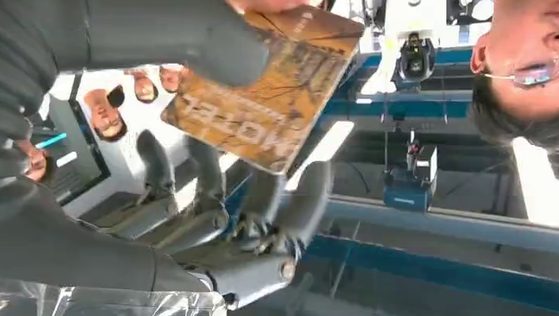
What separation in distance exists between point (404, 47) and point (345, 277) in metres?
1.513

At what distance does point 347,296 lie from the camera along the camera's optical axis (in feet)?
7.235

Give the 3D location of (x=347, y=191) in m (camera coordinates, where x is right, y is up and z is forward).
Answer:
(0.673, -0.332, 3.409)

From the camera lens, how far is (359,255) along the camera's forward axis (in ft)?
7.527

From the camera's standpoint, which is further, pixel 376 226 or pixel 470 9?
pixel 376 226

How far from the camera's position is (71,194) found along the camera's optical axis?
380.8 centimetres

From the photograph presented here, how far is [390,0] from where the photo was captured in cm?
182.4

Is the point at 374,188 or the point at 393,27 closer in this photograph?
the point at 393,27

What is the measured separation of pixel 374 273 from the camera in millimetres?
2304

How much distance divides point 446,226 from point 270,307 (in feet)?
4.378

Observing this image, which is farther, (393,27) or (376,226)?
(376,226)

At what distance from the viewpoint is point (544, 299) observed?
5.937 feet

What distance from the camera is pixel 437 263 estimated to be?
2046 millimetres

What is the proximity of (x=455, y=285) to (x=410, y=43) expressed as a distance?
1442 millimetres

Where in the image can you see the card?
(263, 111)

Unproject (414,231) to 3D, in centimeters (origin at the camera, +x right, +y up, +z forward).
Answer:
(99.7, -54.8, 255.0)

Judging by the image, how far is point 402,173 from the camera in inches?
92.71

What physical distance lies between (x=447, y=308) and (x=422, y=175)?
0.810 metres
